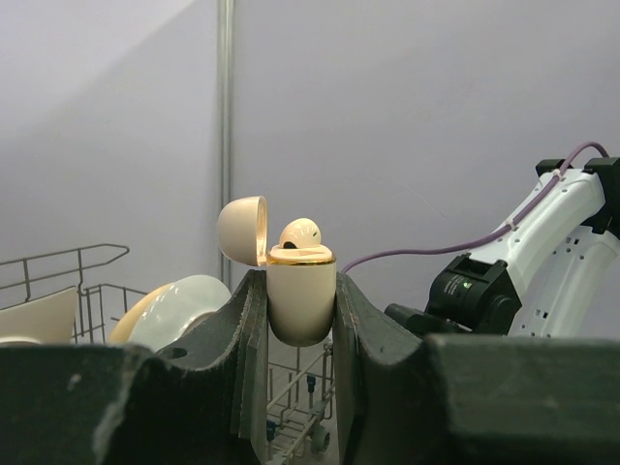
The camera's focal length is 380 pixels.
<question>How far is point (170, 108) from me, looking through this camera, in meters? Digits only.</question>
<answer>0.881</answer>
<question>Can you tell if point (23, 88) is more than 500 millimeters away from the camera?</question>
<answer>yes</answer>
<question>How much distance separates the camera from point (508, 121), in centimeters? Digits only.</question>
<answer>73.4</answer>
